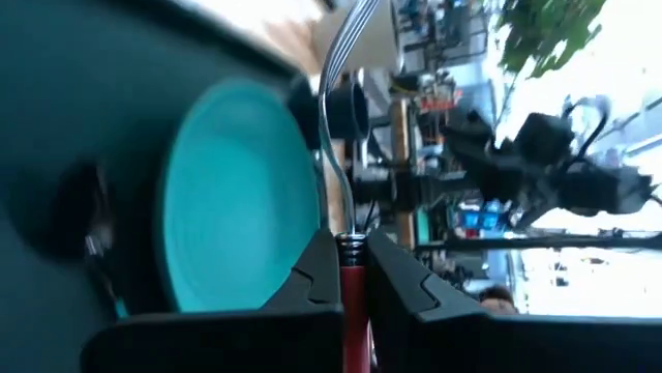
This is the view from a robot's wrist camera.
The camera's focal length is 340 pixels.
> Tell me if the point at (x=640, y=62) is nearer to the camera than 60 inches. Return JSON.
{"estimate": false}
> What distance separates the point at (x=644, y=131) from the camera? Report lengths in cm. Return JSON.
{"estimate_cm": 288.0}
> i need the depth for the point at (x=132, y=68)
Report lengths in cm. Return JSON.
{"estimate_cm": 24.5}
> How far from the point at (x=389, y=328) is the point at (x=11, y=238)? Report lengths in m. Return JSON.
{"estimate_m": 0.204}
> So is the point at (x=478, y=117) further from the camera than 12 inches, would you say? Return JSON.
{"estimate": true}
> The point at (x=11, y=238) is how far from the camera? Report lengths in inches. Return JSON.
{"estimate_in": 6.7}
